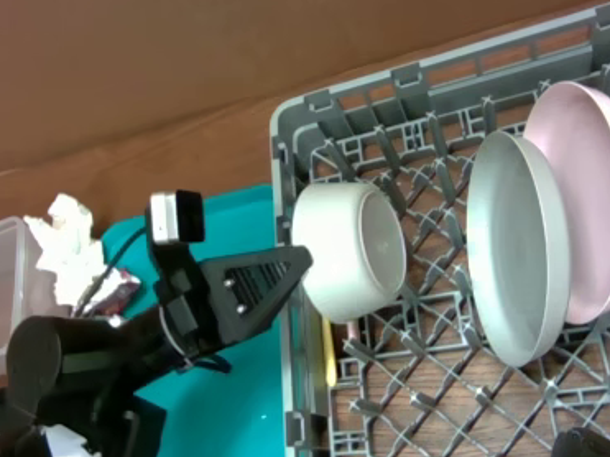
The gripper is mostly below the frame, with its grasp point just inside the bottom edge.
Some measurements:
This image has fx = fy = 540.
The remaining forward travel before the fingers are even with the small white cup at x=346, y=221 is 30.0 cm.
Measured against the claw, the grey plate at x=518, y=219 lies right.
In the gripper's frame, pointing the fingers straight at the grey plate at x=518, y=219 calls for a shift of 17.5 cm to the right and 7.9 cm down.
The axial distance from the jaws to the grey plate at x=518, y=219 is 33.5 cm.
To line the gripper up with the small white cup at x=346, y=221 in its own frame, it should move 3.2 cm to the right and 6.8 cm down.
